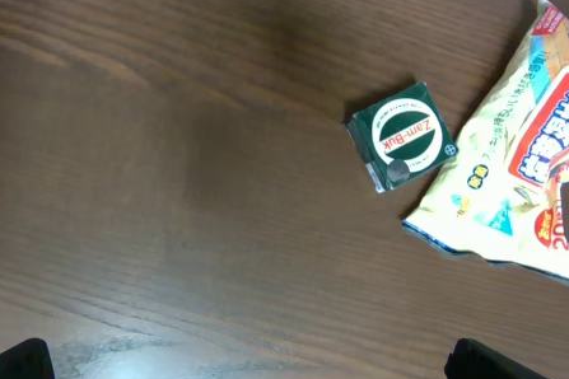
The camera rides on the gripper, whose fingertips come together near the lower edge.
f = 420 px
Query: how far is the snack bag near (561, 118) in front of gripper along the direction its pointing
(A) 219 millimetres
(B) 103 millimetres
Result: A
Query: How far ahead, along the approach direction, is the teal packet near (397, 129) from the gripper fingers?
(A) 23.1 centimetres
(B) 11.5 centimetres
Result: A
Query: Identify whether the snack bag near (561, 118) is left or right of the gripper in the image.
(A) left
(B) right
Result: B
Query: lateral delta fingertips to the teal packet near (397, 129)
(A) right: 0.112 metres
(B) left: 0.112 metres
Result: A
